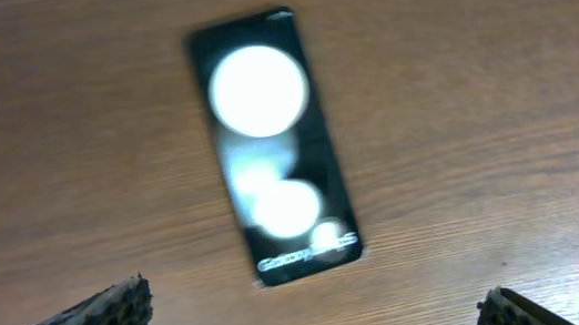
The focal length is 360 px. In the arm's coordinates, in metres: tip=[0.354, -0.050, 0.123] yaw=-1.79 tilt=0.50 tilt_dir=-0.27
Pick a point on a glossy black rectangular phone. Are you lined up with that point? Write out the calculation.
Glossy black rectangular phone: pixel (252, 70)
Going straight down, the gripper lands at: (316, 241)
Gap right in the picture ≈ -0.041 m
Gap up in the picture ≈ 0.106 m
Picture right, in the arm's axes = (cos(yaw), sin(yaw)) = (cos(-1.79), sin(-1.79)) = (-0.217, -0.976)
Picture up, in the arm's axes = (-sin(yaw), cos(yaw)) = (0.976, -0.217)
Move = gap right × picture right + gap up × picture up = -0.041 × (-0.217, -0.976) + 0.106 × (0.976, -0.217) = (0.112, 0.017) m
New position = tip + move = (0.354, -0.050) + (0.112, 0.017) = (0.466, -0.033) m
Distance to move = √(0.112² + 0.017²) = 0.113 m
Lined up (within 0.02 m)? 0.113 ≥ 0.02, so no
